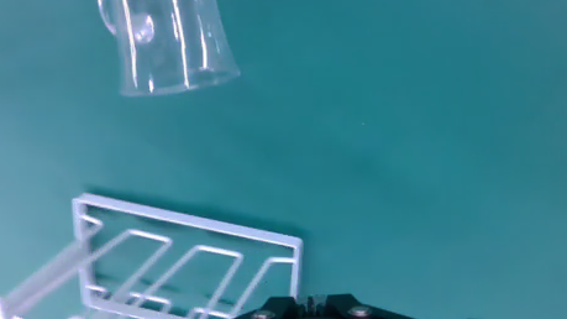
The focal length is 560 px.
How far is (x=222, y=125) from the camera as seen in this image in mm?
498

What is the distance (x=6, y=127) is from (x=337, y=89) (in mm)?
344

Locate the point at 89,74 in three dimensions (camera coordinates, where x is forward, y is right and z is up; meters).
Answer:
(0.521, -0.176, 0.077)

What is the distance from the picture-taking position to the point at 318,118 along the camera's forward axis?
0.466 meters

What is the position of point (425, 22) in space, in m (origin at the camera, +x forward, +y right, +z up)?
(0.408, 0.105, 0.101)

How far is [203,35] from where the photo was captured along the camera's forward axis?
46.9 centimetres

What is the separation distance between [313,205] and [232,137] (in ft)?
0.309

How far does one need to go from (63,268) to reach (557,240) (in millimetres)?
481

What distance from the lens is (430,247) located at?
481 millimetres

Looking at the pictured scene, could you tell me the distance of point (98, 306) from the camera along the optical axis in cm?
62.9

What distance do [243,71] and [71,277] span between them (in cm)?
32.5

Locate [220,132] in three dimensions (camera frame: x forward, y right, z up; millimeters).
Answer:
(501, -56, 24)

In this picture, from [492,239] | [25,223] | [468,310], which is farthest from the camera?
[25,223]

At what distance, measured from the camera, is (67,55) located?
1.704ft

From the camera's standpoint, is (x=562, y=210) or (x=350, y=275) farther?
(x=350, y=275)

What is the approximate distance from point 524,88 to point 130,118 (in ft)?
1.121

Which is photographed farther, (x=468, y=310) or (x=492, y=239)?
(x=468, y=310)

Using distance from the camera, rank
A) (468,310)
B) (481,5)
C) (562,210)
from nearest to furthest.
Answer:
(481,5), (562,210), (468,310)

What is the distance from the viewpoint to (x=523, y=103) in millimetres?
409

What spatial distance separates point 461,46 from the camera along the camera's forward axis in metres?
0.407

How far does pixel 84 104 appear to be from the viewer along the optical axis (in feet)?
1.757

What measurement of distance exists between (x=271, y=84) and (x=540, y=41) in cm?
21.0

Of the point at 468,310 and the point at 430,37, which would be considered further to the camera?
the point at 468,310
